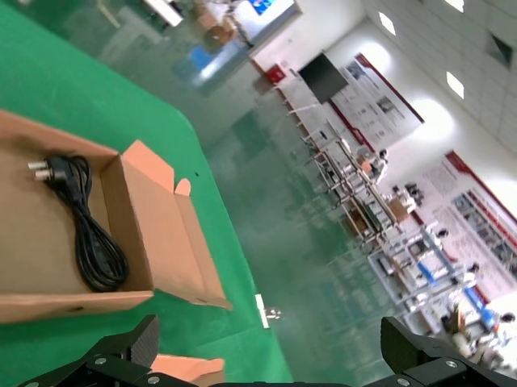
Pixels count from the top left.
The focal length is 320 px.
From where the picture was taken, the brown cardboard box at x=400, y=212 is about 176.6 inches away.
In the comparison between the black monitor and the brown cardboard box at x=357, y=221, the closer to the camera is the brown cardboard box.
